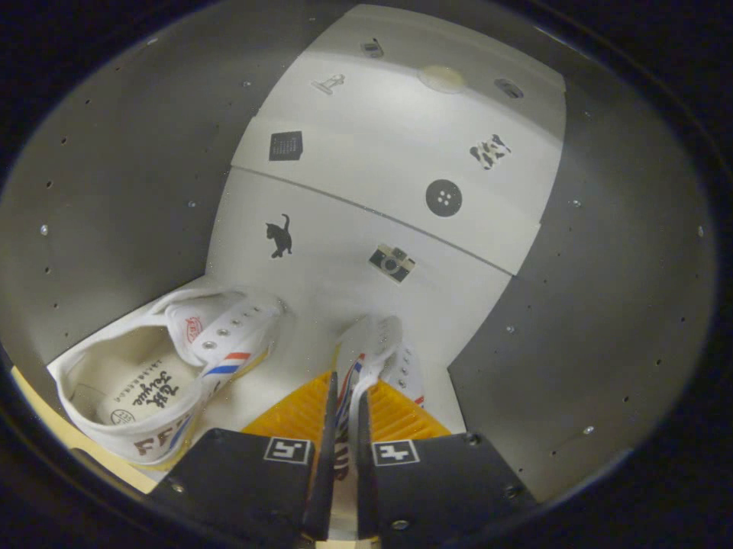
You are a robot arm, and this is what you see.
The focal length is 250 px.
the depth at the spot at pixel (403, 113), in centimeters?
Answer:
21.1 centimeters.
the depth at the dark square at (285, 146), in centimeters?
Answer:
22.5 centimeters.
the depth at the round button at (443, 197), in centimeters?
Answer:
23.6 centimeters.
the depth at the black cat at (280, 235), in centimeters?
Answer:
25.5 centimeters.
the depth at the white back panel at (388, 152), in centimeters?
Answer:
22.6 centimeters.
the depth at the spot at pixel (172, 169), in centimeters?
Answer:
15.0 centimeters.
